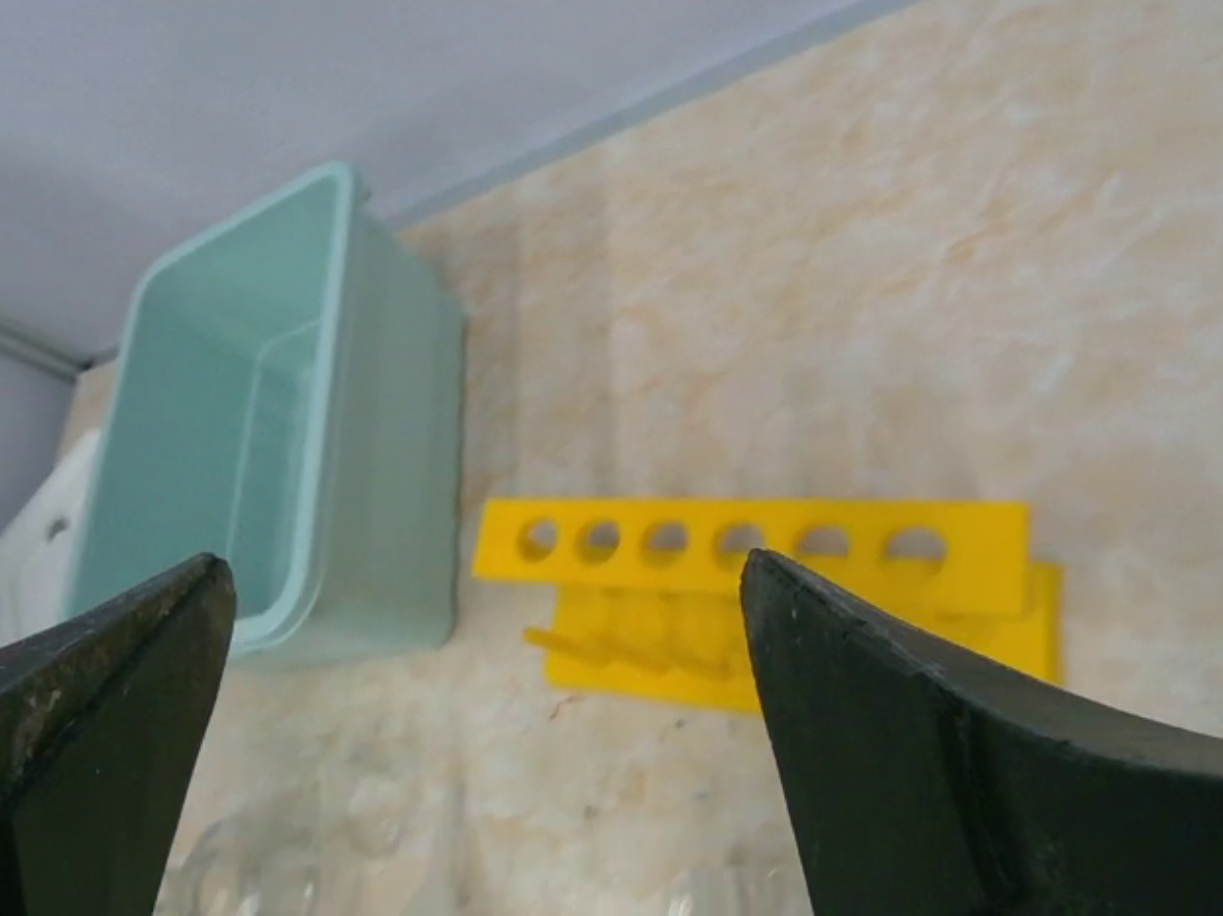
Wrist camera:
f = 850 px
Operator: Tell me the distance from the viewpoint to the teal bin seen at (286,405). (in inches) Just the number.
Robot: 26.2
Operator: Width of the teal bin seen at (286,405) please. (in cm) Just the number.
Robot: 23.6
